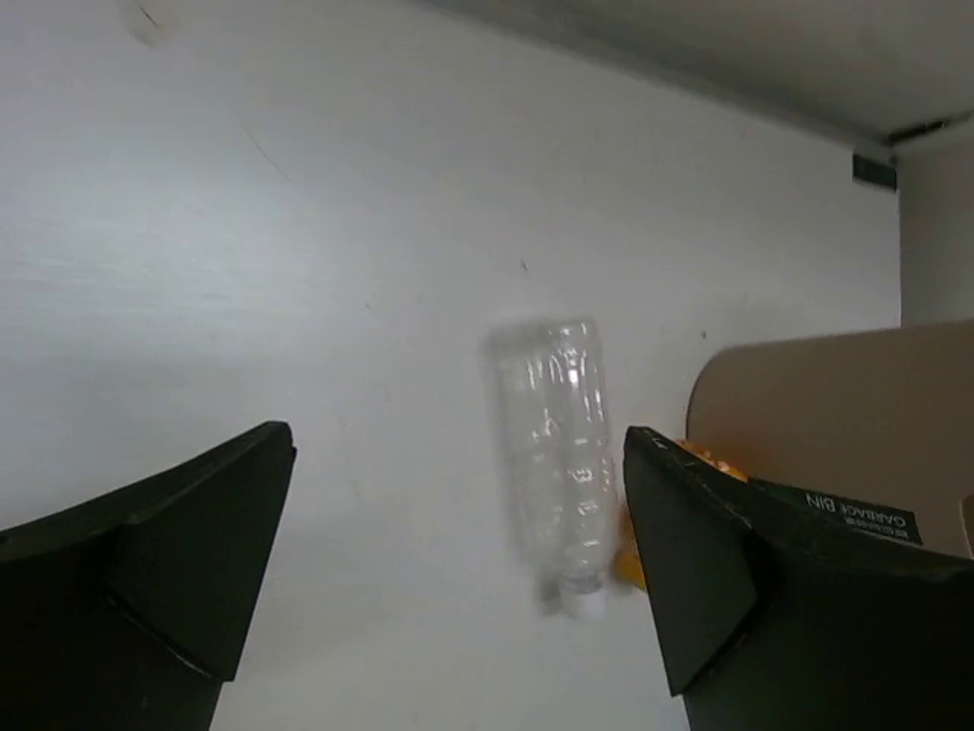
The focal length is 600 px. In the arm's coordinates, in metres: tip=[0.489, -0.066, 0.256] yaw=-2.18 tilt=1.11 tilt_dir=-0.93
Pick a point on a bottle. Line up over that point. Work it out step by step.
Bottle: at (553, 411)
Where the gripper would land: (254, 445)
Offset right in the image: about 0.217 m
Offset up in the image: about 0.027 m
Image right, in the arm's axes = (cos(yaw), sin(yaw)) = (cos(-2.18), sin(-2.18)) = (-0.572, -0.820)
Image up, in the arm's axes = (-sin(yaw), cos(yaw)) = (0.820, -0.572)
Move = offset right * image right + offset up * image up = 0.217 * (-0.572, -0.820) + 0.027 * (0.820, -0.572) = (-0.102, -0.193) m
Target = tip + move = (0.489, -0.066) + (-0.102, -0.193) = (0.387, -0.259) m
Length of the move = sqrt((-0.102)^2 + (-0.193)^2) = 0.218 m
Already lined up (within 0.02 m)? 0.218 >= 0.02, so no
